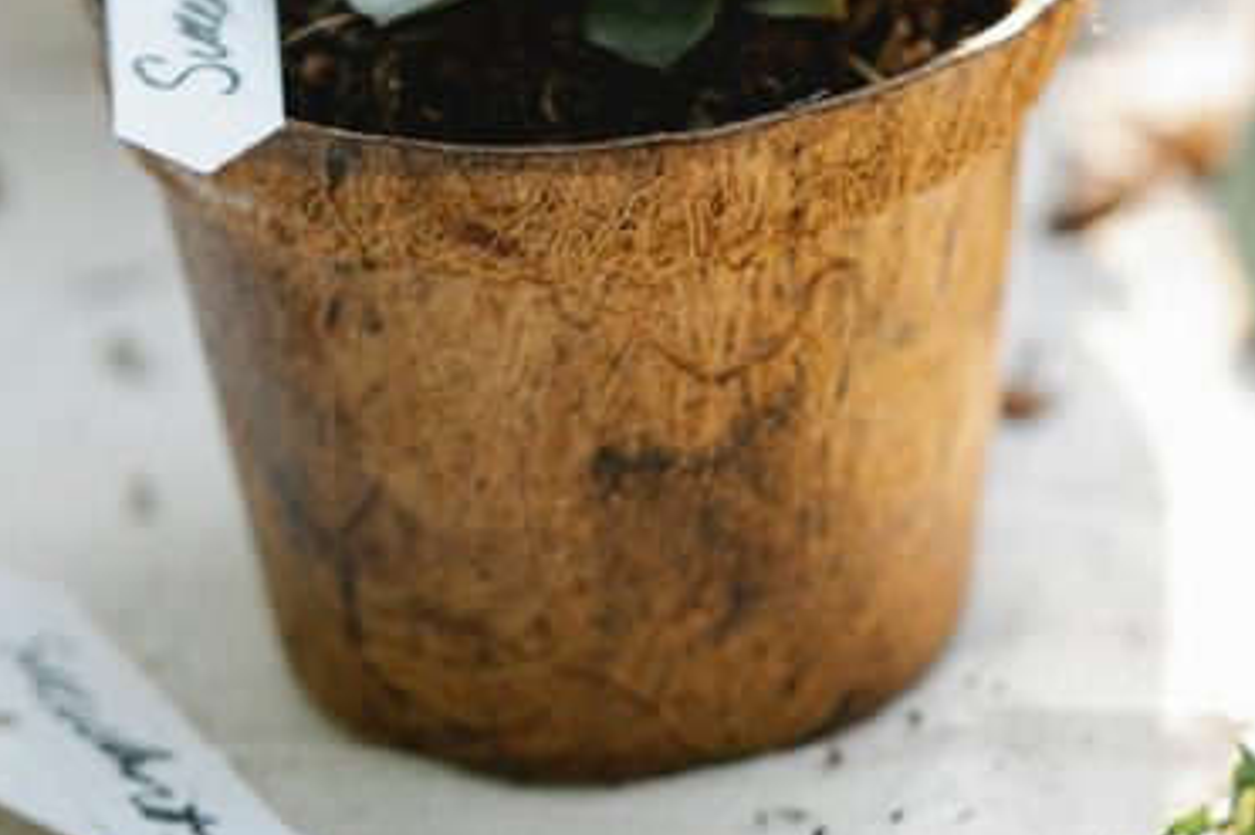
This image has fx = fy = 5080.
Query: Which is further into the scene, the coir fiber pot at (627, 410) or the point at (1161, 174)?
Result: The point at (1161, 174)
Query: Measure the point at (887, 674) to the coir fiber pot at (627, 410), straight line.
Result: 6 centimetres
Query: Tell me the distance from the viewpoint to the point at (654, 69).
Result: 60 centimetres
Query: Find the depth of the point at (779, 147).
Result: 58 centimetres
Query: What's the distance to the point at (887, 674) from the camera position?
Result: 64 centimetres
